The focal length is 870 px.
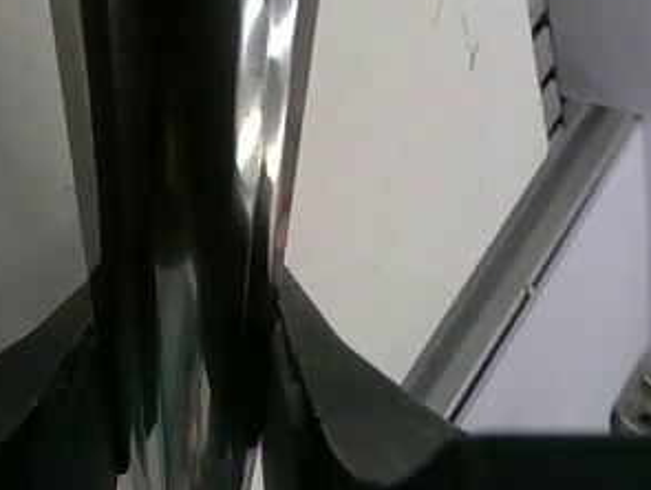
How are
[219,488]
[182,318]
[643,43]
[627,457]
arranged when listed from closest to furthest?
[627,457], [182,318], [219,488], [643,43]

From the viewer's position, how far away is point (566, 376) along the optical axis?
1.504ft

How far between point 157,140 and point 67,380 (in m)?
0.03

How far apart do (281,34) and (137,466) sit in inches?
2.93

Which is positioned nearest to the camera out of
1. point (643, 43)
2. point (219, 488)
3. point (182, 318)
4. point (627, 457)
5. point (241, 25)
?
point (627, 457)

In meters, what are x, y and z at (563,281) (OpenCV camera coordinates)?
(0.104, 0.015, 0.396)

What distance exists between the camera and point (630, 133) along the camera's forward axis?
397 mm

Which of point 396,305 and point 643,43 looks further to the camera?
point 643,43

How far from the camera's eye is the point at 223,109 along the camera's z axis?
9.3 centimetres

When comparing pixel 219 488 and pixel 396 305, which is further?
pixel 396 305

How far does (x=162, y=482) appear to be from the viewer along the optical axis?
0.437ft

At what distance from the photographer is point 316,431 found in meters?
0.08

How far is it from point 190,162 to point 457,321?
236 millimetres

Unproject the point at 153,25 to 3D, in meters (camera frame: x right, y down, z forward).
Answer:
(-0.017, -0.022, 0.084)

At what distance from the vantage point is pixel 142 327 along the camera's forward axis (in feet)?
0.37

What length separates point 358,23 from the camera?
203 mm

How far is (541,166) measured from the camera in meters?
0.36

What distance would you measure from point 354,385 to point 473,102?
0.621 feet

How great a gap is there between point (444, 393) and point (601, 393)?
0.864ft

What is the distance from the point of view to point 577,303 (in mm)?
427

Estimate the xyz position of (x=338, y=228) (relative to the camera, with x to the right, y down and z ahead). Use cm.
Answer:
(0.3, -0.5, 22.9)

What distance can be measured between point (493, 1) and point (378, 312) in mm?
99
